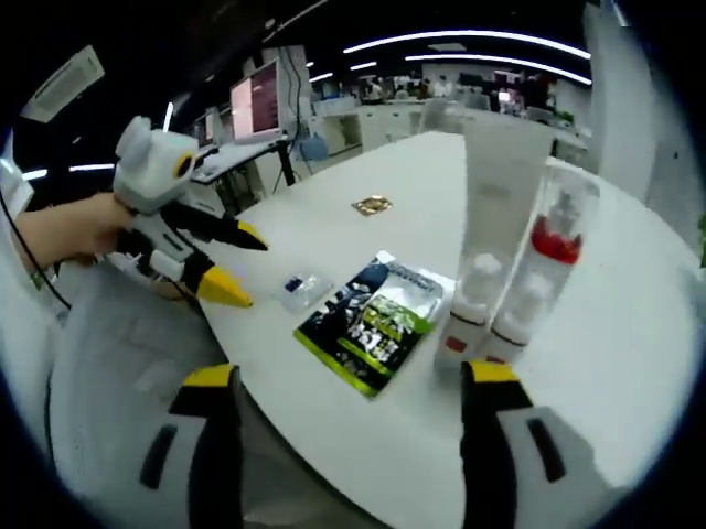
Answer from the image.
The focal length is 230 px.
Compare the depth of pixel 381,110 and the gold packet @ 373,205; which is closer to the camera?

gold packet @ 373,205

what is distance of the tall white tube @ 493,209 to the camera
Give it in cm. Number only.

13

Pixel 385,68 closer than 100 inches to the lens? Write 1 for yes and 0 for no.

0

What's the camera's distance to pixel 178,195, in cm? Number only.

18

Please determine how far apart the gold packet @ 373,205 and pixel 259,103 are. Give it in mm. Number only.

495

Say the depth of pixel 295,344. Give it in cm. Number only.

23

